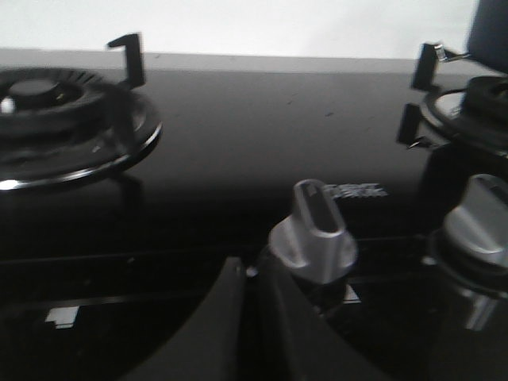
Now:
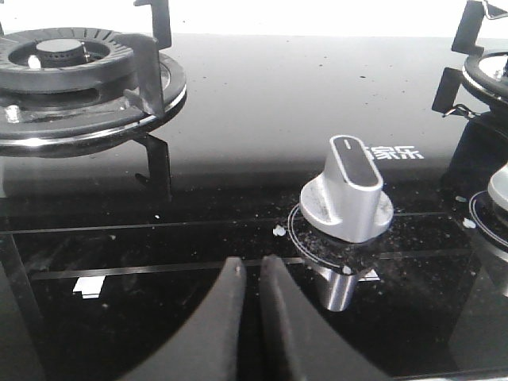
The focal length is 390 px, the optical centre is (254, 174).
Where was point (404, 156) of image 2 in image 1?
[369, 193]
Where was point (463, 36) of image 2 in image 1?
[421, 76]
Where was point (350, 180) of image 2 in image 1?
[314, 226]
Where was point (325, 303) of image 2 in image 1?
hidden
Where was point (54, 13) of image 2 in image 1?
[27, 48]
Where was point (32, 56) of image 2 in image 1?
[5, 98]
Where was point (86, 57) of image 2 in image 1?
[60, 98]
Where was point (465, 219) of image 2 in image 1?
[425, 256]
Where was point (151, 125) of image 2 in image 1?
[125, 164]
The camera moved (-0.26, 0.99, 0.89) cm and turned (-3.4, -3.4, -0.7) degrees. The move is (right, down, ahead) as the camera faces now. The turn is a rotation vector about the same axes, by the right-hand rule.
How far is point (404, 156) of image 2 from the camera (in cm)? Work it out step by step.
Same point in image 1: (369, 193)
Lens distortion: small
Corrected for the turn = (369, 193) rotated by (3.4, 3.4, 0.7) degrees = (394, 172)
Shift in y = 172 − 156 = 16 px
Pixels from centre = 172 − 174 = -2 px
Depth = (focal length × move down − pixels from centre × move ahead) ÷ shift = (390 × 0.99 − (-2) × 0.89) ÷ 16 = (386.1 − (-1.78)) ÷ 16 = 387.88 ÷ 16 = 24.2 cm
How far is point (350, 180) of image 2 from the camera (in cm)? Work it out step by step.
Same point in image 1: (314, 226)
Lens distortion: small
Corrected for the turn = (314, 226) rotated by (3.4, 3.4, 0.7) degrees = (337, 204)
Shift in y = 204 − 180 = 24 px
Pixels from centre = 204 − 174 = 30 px
Depth = (focal length × move down − pixels from centre × move ahead) ÷ shift = (390 × 0.99 − 30 × 0.89) ÷ 24 = (386.1 − 26.7) ÷ 24 = 359.4 ÷ 24 = 15.0 cm
